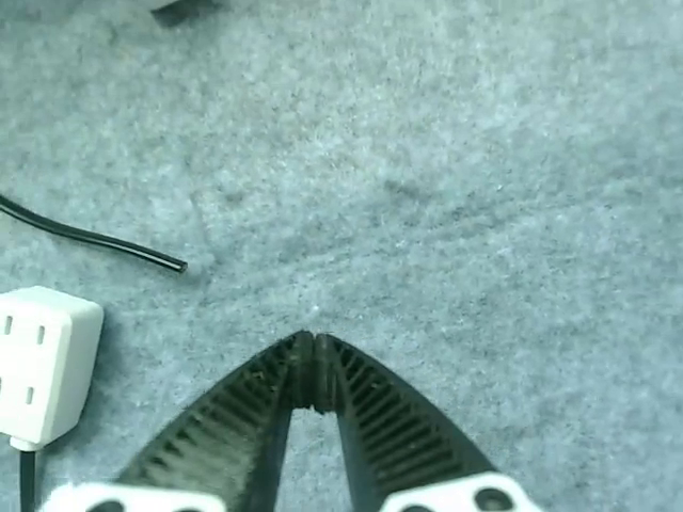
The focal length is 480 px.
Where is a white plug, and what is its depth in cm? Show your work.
Location: (50, 330)
Opposite edges: (51, 289), (51, 441)
Size in pixels = 441 - 289 = 152 px
Physical size ~ 5.3 cm
Distance from the camera = focal length * physical size / size in pixels = 480 * 5.3 / 152 = 16.7 cm
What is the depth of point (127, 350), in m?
0.182
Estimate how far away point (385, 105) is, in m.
0.175
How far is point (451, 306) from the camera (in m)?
0.169
